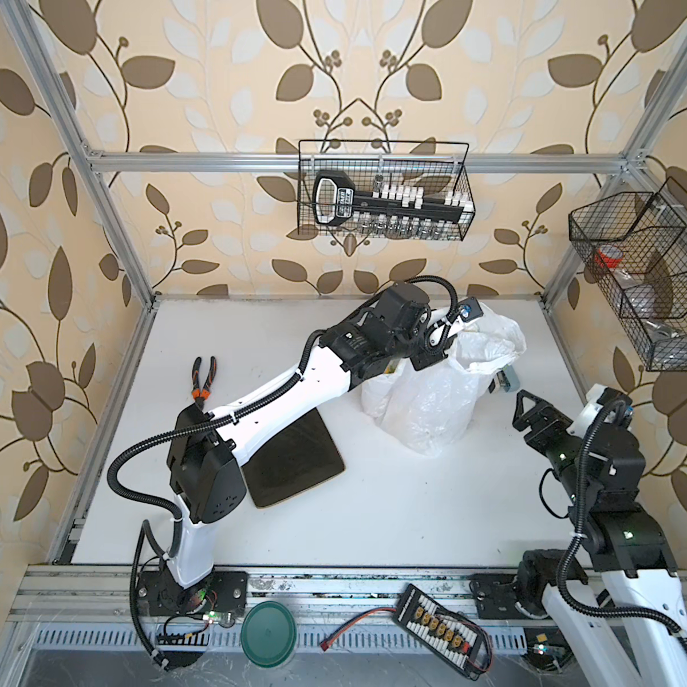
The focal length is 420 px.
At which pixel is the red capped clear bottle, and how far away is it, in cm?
(609, 255), 89.5 cm
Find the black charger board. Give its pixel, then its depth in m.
(454, 640), 0.696 m
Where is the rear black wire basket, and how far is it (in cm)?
(424, 200), 83.1 cm
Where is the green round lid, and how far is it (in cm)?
(268, 628), 63.1 cm
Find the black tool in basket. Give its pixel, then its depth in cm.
(336, 202), 86.6 cm
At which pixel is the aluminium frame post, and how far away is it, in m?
(35, 46), 0.768 m
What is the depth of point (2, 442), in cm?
73.0
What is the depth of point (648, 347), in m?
0.646
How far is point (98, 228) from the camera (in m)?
1.041
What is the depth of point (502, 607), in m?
0.736
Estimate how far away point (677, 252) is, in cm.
77.5
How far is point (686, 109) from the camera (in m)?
0.807
